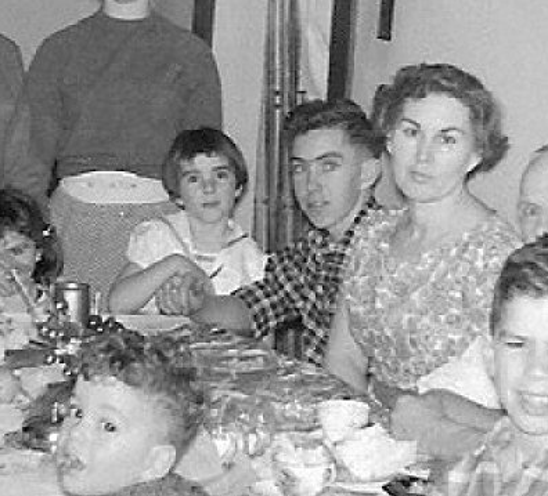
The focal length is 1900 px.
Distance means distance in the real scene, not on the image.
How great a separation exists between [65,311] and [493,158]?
2.53 ft

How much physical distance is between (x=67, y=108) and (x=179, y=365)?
2.40 metres

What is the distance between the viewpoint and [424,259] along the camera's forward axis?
3192 millimetres

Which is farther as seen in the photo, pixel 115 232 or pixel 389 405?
pixel 115 232

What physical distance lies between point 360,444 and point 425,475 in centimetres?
11

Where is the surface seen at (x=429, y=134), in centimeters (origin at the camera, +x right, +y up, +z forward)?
(25, 18, 313)

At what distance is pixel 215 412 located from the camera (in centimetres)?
290

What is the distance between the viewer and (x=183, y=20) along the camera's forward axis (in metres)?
5.68

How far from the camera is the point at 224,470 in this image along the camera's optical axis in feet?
8.52

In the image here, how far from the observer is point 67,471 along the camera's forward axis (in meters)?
2.18

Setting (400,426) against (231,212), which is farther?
(231,212)

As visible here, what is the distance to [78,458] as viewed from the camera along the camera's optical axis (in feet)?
7.10

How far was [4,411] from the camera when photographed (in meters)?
2.86

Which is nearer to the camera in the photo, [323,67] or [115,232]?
[115,232]

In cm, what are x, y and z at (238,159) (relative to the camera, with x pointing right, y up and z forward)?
(-7, 19, 401)

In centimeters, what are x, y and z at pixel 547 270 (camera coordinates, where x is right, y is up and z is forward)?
(32, -3, 226)

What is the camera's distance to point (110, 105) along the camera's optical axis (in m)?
4.47

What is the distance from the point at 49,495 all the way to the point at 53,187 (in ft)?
7.90

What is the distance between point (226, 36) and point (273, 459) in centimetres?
312

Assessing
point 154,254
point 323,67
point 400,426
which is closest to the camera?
point 400,426

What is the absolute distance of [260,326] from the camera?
3.77m

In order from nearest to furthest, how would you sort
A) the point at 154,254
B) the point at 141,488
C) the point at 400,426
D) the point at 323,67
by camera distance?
the point at 141,488, the point at 400,426, the point at 154,254, the point at 323,67

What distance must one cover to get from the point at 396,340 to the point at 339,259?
0.53m
